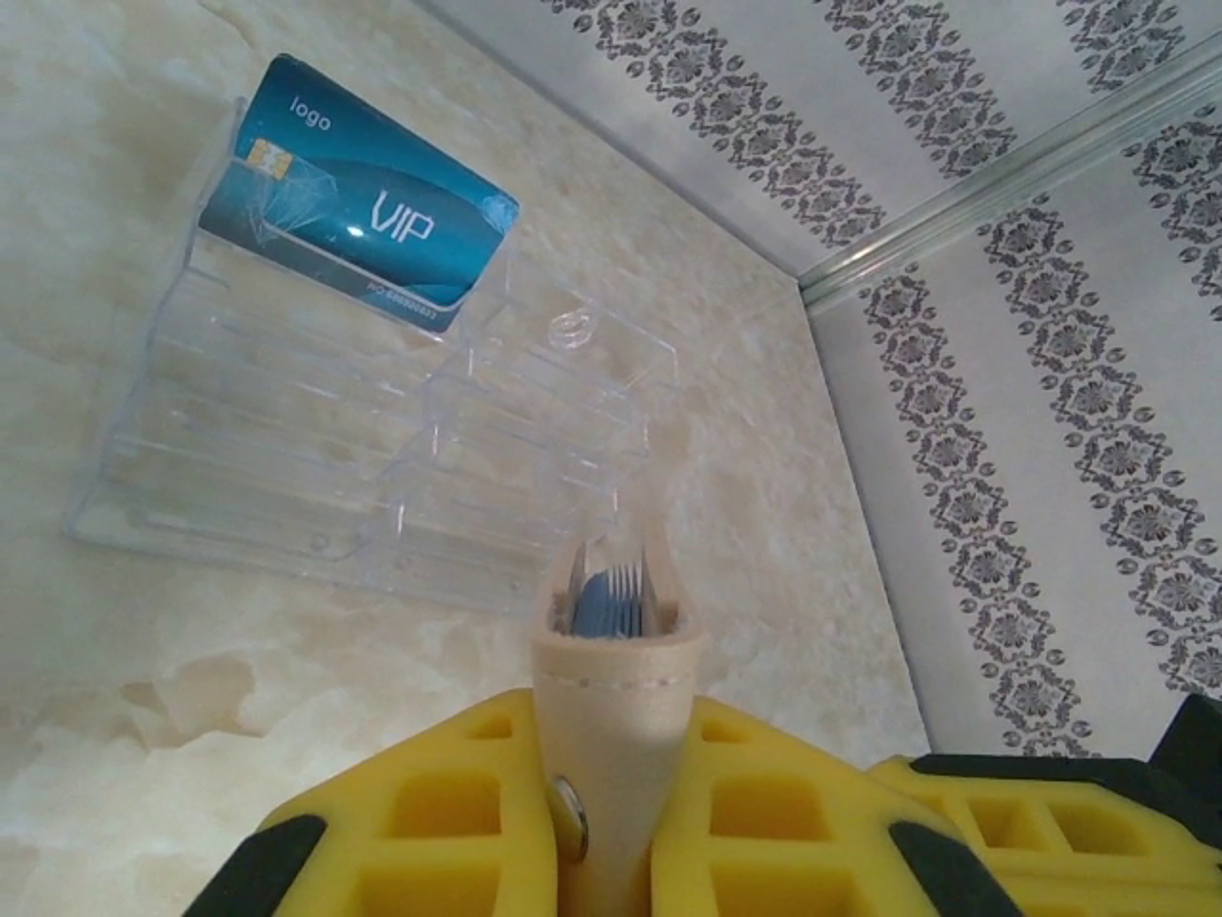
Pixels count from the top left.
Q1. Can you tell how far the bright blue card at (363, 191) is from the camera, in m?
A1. 0.24 m.

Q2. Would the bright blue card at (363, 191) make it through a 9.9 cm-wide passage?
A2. Yep.

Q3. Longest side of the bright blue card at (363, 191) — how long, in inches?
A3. 3 in.

